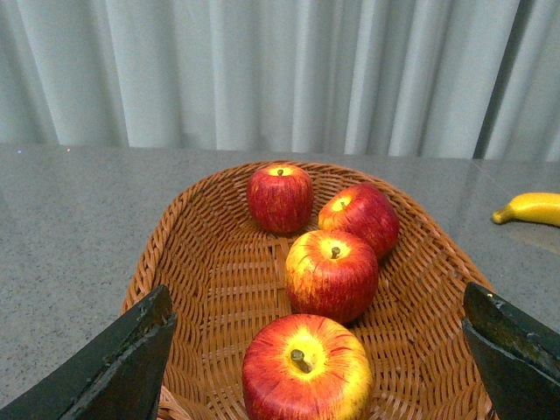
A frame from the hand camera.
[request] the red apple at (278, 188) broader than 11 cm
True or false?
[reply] False.
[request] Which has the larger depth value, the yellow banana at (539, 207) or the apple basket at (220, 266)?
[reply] The yellow banana.
